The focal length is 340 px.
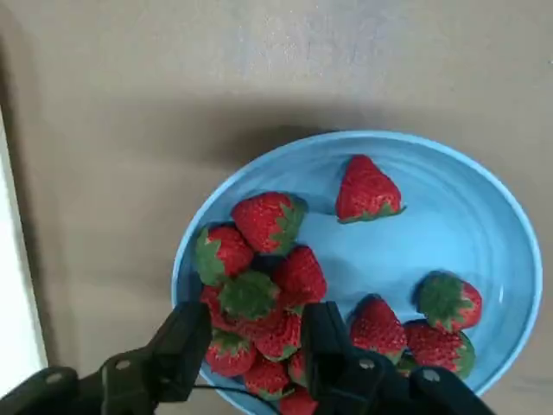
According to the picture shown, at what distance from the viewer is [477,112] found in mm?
169

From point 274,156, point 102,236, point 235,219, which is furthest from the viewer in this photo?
point 102,236

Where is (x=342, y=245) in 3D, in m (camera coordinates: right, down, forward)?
(0.037, 0.020, 0.193)

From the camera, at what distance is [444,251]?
0.629 ft

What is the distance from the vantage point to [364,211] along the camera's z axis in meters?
0.154

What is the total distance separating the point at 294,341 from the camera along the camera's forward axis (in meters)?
0.184

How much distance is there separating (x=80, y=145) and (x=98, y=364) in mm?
157

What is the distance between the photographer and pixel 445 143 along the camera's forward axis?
0.175 meters

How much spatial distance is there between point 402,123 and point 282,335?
130 millimetres

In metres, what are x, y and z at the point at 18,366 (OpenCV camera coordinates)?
(-0.186, 0.111, 0.237)

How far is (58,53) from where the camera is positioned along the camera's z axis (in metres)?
0.165

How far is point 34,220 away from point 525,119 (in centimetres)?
27.9

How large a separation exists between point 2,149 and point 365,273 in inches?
8.32

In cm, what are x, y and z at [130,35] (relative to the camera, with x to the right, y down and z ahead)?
(-7.2, -8.5, 16.1)

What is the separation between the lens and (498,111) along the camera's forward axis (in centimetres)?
16.9

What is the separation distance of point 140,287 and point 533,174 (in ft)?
0.783

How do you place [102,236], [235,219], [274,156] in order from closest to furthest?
[274,156] < [235,219] < [102,236]

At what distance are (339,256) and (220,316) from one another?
75mm

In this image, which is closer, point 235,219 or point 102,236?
point 235,219

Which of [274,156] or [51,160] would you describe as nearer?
[274,156]

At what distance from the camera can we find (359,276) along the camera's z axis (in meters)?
0.200

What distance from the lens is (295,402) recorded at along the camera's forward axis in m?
0.202

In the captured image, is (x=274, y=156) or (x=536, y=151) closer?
(x=274, y=156)
